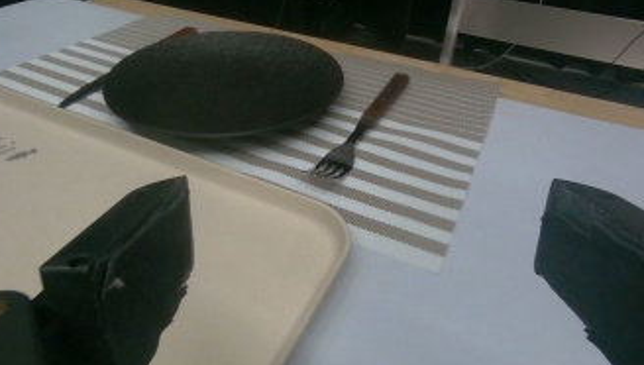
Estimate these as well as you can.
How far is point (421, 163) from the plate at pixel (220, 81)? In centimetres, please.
Around 20.5 centimetres.
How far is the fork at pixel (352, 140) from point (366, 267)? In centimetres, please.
Around 12.6 centimetres.
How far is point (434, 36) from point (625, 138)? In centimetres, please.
Around 194.0 centimetres.
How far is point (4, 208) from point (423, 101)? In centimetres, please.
Around 34.0 centimetres.
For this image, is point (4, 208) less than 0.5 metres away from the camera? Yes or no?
yes
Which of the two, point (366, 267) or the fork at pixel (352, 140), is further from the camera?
It's the fork at pixel (352, 140).
